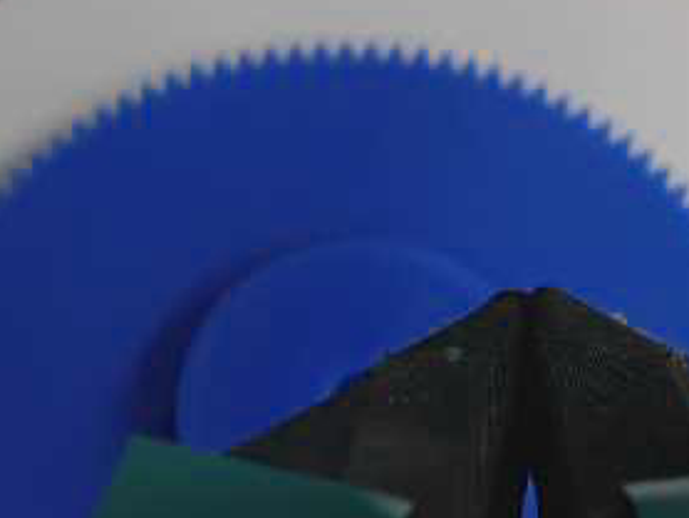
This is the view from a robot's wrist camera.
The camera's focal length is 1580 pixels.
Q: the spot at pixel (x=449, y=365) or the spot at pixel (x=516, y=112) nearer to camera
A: spot at pixel (x=449, y=365)
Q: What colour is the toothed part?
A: It's blue.
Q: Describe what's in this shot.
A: A close, blurry view of a big blue gear with fine teeth and a round raised or recessed centre on a pale surface, with dark gripper fingers and some green parts in front of it at the bottom.
